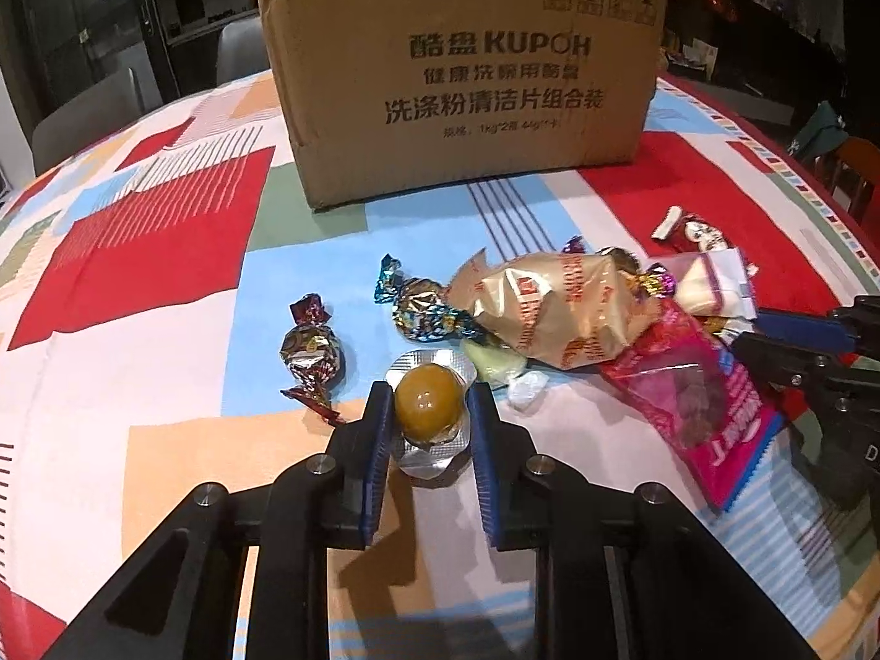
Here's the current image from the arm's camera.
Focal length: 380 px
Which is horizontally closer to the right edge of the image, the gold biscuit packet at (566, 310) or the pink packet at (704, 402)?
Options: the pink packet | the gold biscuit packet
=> the pink packet
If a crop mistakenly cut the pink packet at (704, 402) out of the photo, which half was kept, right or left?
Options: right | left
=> left
